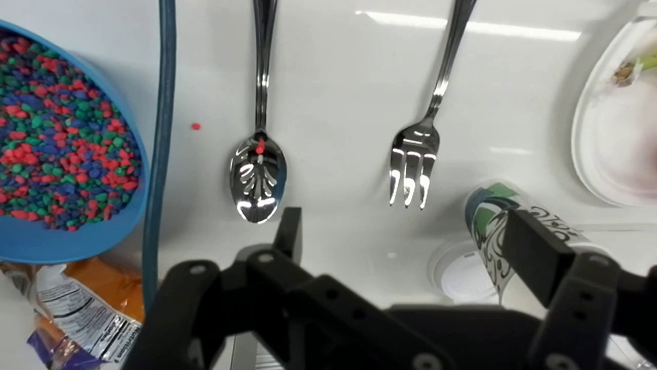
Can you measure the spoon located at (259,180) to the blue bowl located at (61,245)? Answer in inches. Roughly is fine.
My estimate is 6 in.
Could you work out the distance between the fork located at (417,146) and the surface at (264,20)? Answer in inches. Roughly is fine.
The distance is about 6 in.
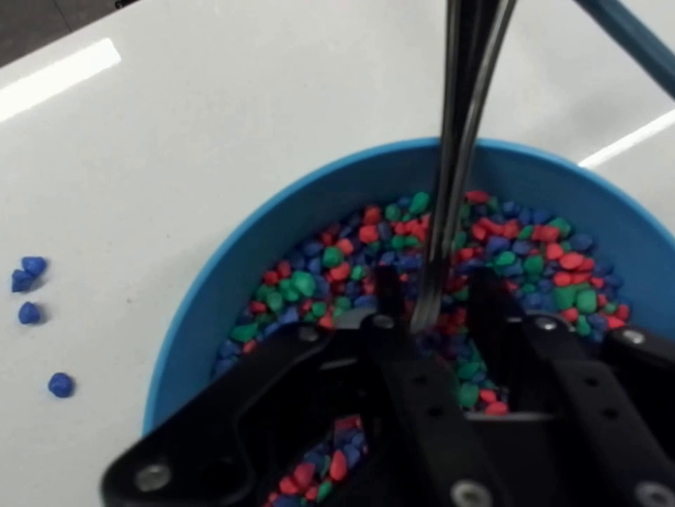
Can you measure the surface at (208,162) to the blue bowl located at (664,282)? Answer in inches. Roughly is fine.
My estimate is 7 in.
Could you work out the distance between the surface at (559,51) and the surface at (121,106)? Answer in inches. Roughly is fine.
The distance is about 7 in.
